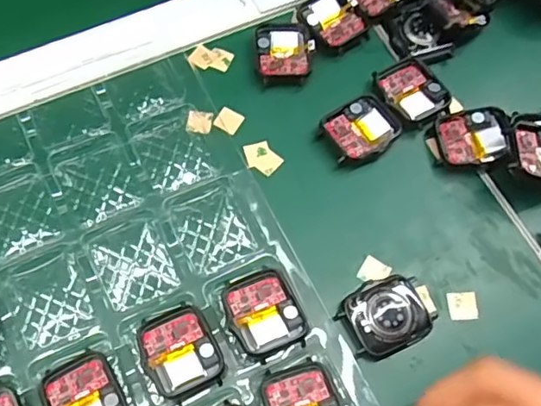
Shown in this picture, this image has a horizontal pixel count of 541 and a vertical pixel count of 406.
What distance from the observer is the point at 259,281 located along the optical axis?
29.7 cm

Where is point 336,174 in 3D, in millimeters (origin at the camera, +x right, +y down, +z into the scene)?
(39, -17, 339)

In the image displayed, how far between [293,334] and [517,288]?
0.438 feet

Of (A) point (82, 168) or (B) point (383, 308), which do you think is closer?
(B) point (383, 308)

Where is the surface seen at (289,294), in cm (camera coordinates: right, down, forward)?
(1.0, 4.9, 29.3)

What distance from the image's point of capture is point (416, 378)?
0.294 metres

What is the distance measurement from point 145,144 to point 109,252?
0.241 feet

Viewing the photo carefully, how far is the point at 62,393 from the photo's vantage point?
265 mm

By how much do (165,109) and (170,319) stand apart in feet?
0.450

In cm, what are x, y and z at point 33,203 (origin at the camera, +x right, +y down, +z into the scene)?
(-14.0, 0.0, 31.3)

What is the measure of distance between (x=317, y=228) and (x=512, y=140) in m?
0.122

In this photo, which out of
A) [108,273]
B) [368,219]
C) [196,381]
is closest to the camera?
[196,381]

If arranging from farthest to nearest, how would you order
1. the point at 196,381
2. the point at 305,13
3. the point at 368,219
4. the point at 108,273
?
the point at 305,13 → the point at 368,219 → the point at 108,273 → the point at 196,381

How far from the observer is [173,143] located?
13.27 inches

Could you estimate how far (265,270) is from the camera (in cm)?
30.1

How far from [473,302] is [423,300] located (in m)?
0.028

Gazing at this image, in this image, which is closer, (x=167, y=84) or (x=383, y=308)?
(x=383, y=308)

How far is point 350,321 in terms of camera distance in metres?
0.294

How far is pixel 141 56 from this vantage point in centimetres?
36.5

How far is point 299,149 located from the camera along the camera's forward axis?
0.343 metres

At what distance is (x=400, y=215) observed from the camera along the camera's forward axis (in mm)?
332

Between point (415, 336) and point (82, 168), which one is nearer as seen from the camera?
point (415, 336)

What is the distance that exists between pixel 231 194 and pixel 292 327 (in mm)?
89
